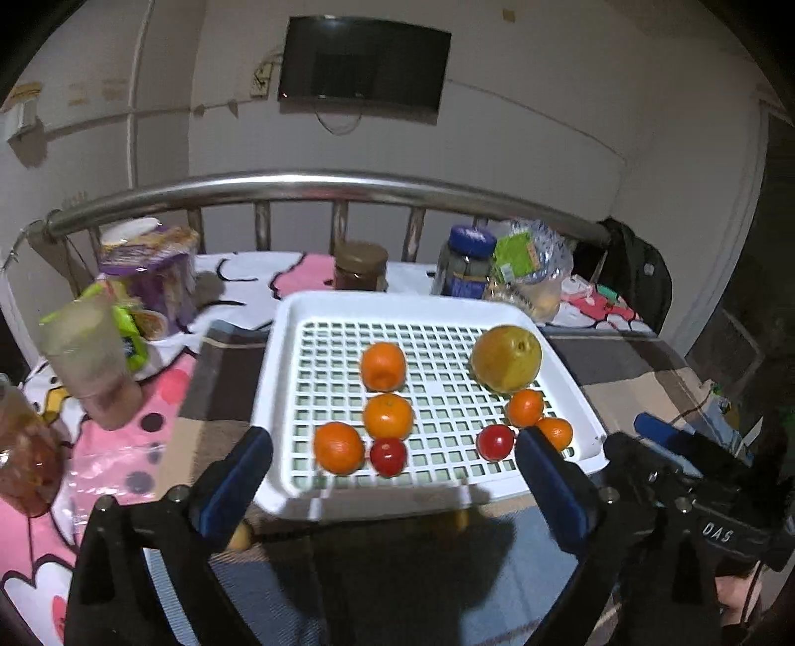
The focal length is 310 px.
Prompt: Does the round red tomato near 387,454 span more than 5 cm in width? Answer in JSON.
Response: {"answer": false}

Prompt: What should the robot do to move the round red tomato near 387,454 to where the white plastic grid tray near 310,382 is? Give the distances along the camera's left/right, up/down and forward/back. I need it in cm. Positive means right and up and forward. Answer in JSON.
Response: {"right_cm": -7.3, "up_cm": 4.0, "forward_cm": 7.4}

